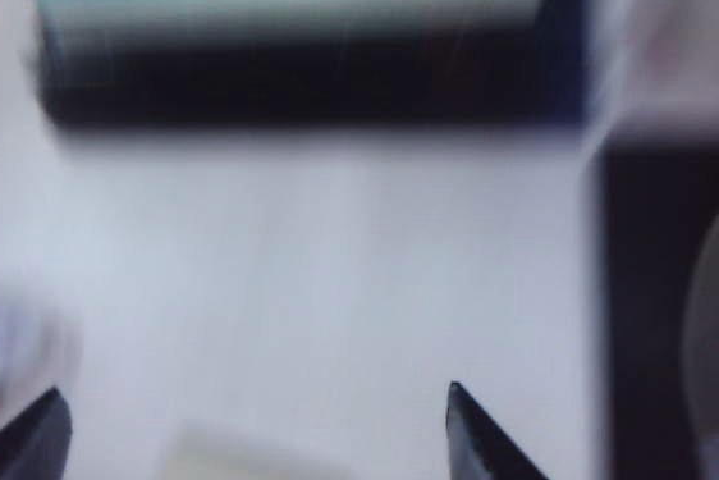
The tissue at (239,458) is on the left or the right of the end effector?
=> left
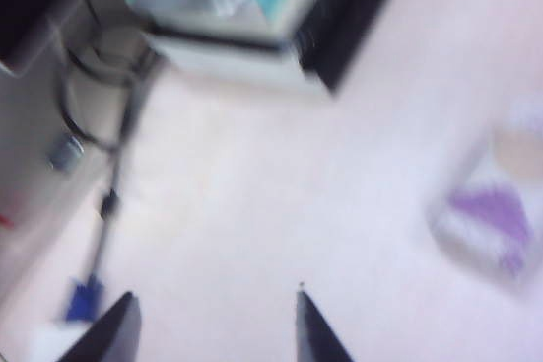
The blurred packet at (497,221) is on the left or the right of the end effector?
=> right
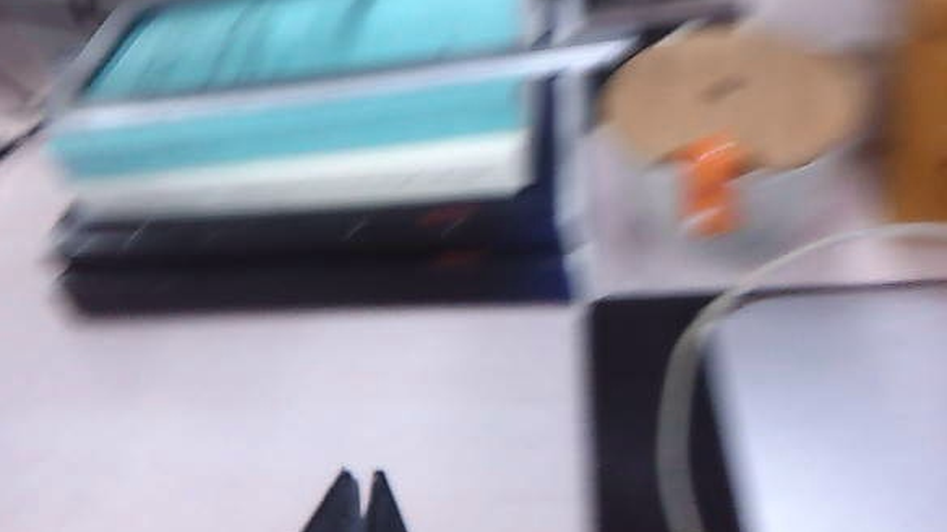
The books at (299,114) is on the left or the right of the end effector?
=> left
